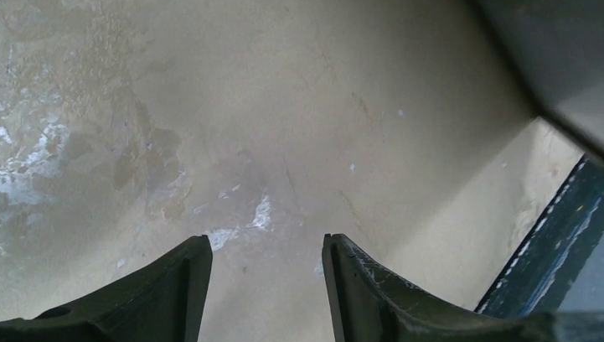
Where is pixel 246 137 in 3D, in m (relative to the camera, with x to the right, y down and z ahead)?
(-0.039, -0.023, 0.251)

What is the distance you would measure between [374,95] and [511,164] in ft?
0.685

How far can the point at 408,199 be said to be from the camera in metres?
0.331

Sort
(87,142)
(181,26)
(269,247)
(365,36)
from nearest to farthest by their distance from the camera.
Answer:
(87,142) < (181,26) < (269,247) < (365,36)

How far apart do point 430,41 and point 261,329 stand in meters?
0.288

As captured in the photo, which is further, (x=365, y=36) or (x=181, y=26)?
(x=365, y=36)

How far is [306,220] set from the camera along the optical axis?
0.277 meters

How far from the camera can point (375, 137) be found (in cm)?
30.9

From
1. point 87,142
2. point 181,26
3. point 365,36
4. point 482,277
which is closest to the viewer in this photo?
point 87,142

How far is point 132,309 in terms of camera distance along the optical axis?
0.073 metres

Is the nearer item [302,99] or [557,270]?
[302,99]

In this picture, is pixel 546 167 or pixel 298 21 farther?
pixel 546 167

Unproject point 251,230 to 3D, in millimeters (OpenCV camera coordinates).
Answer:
(-36, 43, 255)

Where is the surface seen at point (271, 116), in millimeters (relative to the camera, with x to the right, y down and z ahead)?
(-22, -39, 260)

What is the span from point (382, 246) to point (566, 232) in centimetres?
31.1

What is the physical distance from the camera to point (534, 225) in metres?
0.443

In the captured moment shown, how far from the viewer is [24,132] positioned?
7.35 inches

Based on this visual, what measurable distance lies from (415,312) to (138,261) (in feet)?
0.632

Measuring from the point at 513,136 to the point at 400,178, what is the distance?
0.576 feet

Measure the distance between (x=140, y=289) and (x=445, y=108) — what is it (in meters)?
0.331

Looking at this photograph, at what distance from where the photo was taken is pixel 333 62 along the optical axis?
28.5 centimetres

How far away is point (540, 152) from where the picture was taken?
0.438 m

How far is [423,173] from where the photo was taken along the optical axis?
33.9cm
